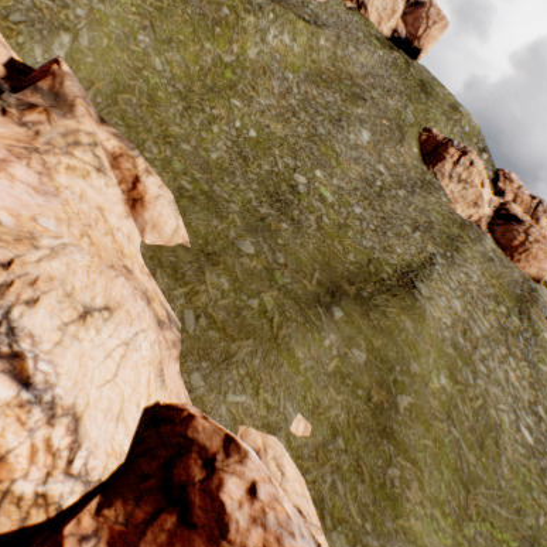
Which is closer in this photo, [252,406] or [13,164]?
[13,164]

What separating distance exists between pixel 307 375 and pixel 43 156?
1515cm

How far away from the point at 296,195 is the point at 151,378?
24334 mm

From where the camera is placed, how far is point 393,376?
26673 millimetres

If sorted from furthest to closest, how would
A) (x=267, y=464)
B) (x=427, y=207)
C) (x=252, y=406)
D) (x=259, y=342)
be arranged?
1. (x=427, y=207)
2. (x=259, y=342)
3. (x=252, y=406)
4. (x=267, y=464)

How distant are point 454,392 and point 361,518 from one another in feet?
46.1

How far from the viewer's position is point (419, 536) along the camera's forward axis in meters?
20.5

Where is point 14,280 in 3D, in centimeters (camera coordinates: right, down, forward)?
(-546, 10, 948)

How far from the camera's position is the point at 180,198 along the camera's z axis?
85.9ft

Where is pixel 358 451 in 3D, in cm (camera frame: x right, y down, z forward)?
(375, 774, 2156)

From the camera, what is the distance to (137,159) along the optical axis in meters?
21.8

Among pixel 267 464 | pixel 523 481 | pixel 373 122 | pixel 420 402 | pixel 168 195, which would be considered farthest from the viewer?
pixel 373 122

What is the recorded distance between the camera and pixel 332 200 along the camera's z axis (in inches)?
1519

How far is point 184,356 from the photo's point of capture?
1845 centimetres

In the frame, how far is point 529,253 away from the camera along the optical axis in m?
56.0

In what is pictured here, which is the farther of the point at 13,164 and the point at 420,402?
the point at 420,402

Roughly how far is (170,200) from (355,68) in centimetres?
5019

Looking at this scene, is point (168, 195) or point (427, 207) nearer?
point (168, 195)

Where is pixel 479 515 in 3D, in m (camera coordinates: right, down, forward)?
(10.16, 11.69, 24.53)

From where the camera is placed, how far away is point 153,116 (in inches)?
1160

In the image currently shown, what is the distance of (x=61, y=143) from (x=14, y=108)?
268cm

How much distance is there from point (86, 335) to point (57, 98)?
14.5 meters

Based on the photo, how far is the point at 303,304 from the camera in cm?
2571
